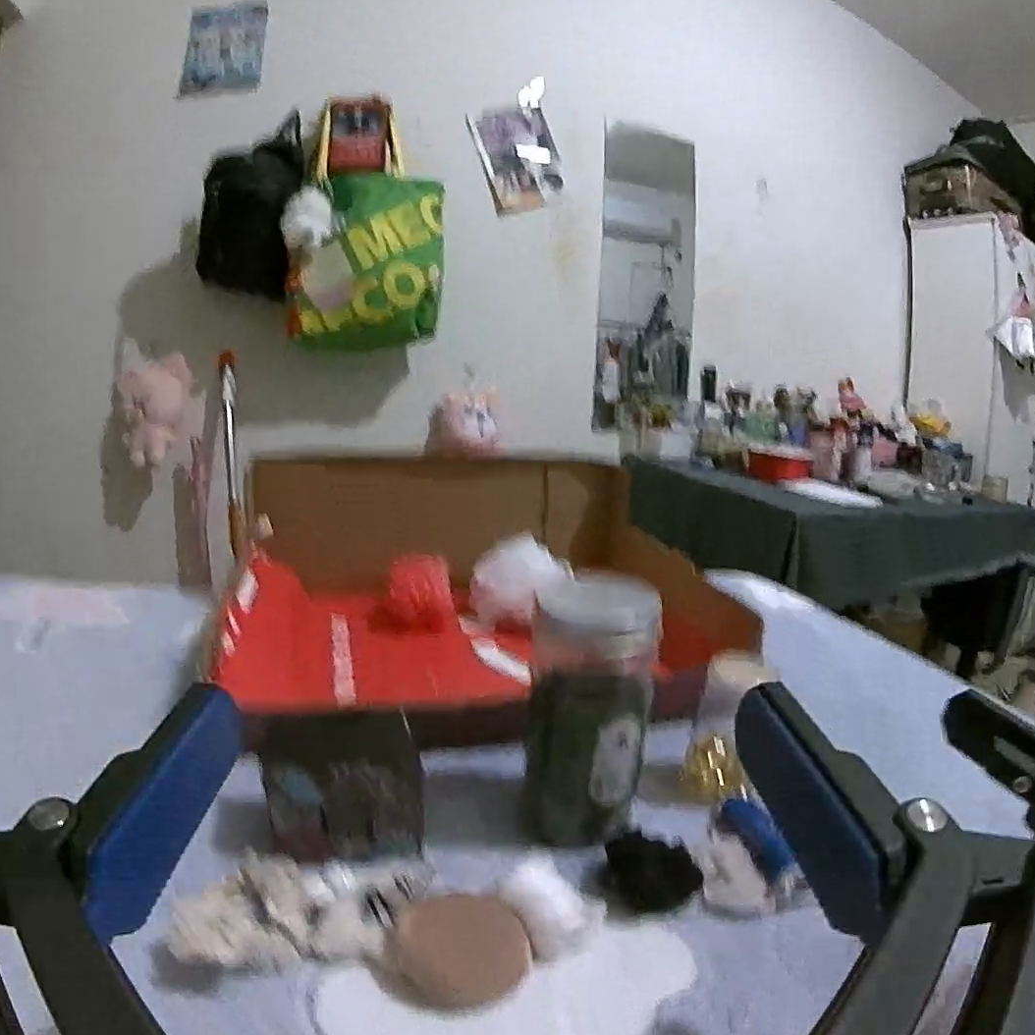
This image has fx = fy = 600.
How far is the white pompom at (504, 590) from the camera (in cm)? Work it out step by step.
Actual span ≈ 8.6 cm
Opposite edges: (480, 622), (542, 544)
Apparent span = √((542 - 480)² + (622 - 544)²) = 100 px
Depth = focal length · actual span / apparent span = 600 · 8.6 / 100 = 51.6 cm
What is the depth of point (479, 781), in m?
0.307
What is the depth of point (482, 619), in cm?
51.1
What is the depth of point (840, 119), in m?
1.516
